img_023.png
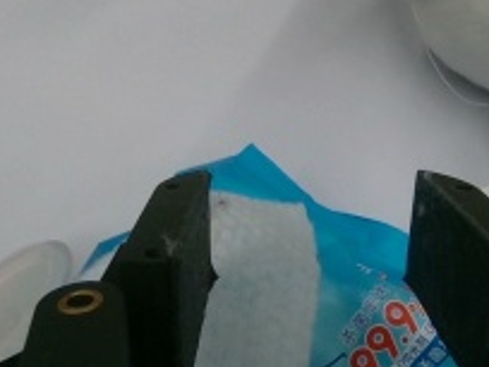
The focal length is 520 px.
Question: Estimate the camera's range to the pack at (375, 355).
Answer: Close to 5.0 in.

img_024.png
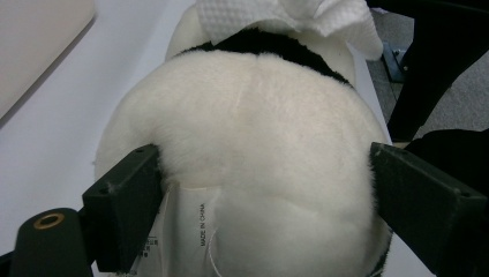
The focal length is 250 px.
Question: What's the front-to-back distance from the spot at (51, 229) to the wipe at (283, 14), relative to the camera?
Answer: 2.7 in behind.

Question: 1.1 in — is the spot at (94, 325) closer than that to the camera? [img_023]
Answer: no

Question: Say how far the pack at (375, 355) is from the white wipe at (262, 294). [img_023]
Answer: Approximately 1.3 in.

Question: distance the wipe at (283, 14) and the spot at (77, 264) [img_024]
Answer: Straight line: 5.0 in.

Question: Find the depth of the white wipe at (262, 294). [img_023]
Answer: I'd estimate 4.7 in.

